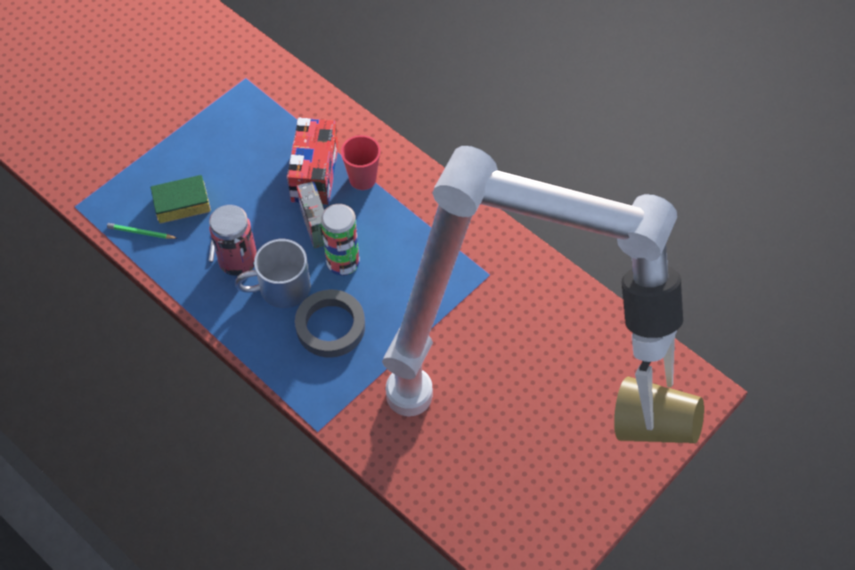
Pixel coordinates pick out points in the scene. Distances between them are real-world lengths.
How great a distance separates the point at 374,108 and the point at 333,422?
1.556 m

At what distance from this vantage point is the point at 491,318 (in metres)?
2.042

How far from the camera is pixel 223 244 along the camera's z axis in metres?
1.998

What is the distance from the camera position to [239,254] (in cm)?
202.5

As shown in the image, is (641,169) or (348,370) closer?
(348,370)

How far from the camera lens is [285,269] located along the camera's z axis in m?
2.084

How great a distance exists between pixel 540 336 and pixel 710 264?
120.0cm

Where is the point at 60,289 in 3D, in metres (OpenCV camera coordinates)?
(-0.879, 0.010, 3.082)

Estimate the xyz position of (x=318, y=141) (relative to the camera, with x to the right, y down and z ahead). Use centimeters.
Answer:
(-18.0, -23.8, 213.1)

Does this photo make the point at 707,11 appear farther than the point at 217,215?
Yes

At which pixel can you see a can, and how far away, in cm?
(340, 240), 198.7 cm

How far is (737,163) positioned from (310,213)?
5.097 ft

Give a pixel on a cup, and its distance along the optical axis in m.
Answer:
(361, 160), 2.172 m

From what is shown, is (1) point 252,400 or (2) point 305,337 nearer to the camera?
(2) point 305,337

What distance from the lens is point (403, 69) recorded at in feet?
11.226

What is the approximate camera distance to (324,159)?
2.111 meters

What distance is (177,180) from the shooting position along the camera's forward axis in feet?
7.022

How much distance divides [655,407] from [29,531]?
1232 millimetres

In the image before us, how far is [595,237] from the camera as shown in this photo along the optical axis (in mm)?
3148
